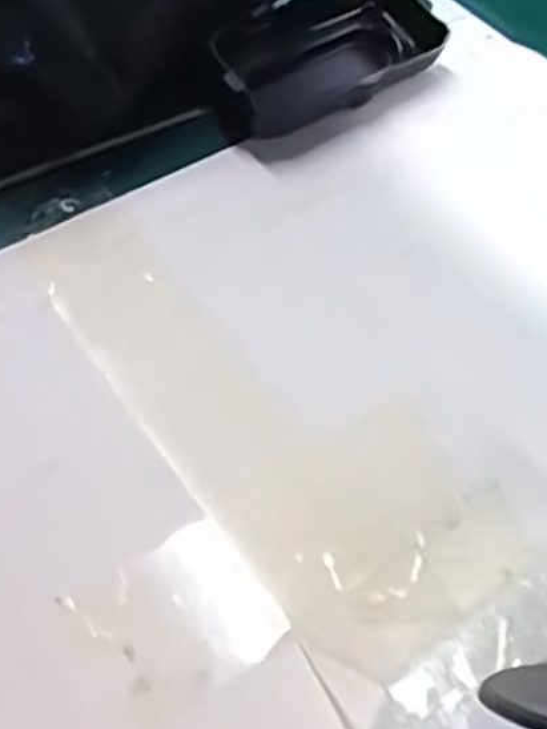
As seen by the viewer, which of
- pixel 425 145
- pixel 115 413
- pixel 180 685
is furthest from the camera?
pixel 425 145

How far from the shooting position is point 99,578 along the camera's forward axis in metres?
0.262

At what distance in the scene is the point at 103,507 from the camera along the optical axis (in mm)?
273

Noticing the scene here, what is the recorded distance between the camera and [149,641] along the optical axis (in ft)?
0.826

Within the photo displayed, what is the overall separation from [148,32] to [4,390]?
16.0cm

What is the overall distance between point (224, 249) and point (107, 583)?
13.3 centimetres

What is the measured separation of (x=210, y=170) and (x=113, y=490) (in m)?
0.148

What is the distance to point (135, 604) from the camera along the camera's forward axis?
257 mm

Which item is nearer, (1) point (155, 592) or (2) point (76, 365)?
(1) point (155, 592)

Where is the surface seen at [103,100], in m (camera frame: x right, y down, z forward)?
(-0.070, -0.108, 0.365)

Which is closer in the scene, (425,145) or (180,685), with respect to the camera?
(180,685)

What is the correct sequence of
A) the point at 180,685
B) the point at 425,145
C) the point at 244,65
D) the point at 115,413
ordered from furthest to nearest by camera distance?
the point at 244,65 > the point at 425,145 > the point at 115,413 > the point at 180,685

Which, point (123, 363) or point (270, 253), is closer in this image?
point (123, 363)

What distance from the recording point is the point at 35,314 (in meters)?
0.310

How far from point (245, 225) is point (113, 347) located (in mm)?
73

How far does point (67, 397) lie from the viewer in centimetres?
29.2

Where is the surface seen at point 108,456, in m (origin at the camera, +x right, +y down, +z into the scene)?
(-0.051, 0.028, 0.283)

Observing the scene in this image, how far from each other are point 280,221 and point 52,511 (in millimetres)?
139

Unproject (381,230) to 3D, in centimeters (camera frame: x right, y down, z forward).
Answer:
(4.1, -5.1, 33.7)

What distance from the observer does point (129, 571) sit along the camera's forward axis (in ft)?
0.866

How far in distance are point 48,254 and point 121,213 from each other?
33 mm

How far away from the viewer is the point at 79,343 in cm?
30.4

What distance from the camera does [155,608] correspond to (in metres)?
0.258
